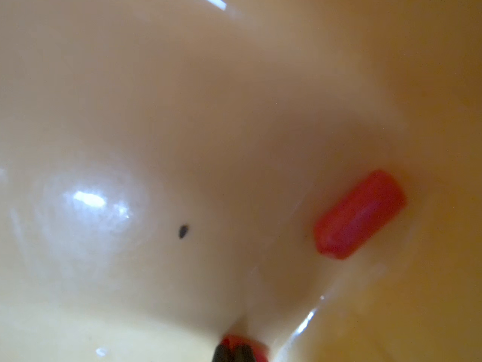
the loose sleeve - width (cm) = 1.5
